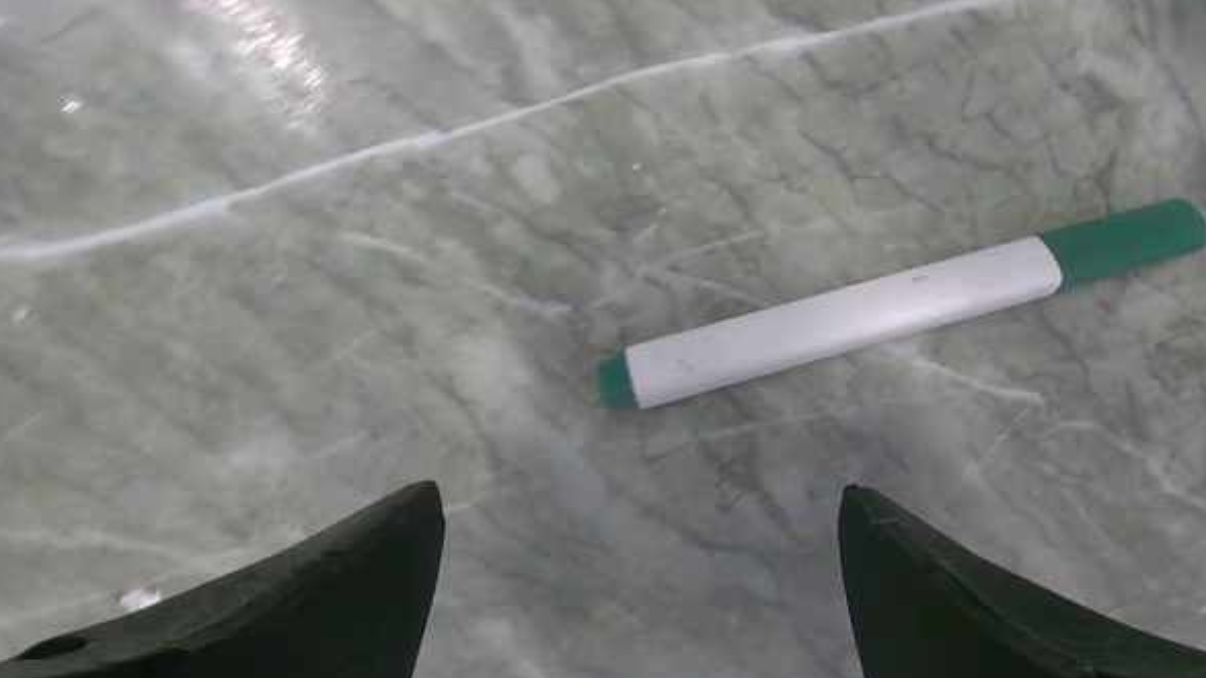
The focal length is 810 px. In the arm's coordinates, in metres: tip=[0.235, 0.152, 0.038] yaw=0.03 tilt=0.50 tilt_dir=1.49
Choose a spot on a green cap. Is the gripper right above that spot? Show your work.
Green cap: pixel (1135, 239)
Spot straight below the gripper: (633, 439)
Offset right in the image ≈ 0.101 m
Offset up in the image ≈ 0.043 m
Image right, in the arm's axes = (cos(yaw), sin(yaw)) = (cos(0.03), sin(0.03)) = (1.000, 0.030)
Image up, in the arm's axes = (-sin(yaw), cos(yaw)) = (-0.030, 1.000)
Move = offset right * image right + offset up * image up = 0.101 * (1.000, 0.030) + 0.043 * (-0.030, 1.000) = (0.100, 0.046) m
Goal = tip + move = (0.235, 0.152) + (0.100, 0.046) = (0.335, 0.198) m
Distance to move = sqrt(0.100^2 + 0.046^2) = 0.110 m
Lined up (within 0.02 m)? 0.110 >= 0.02, so no
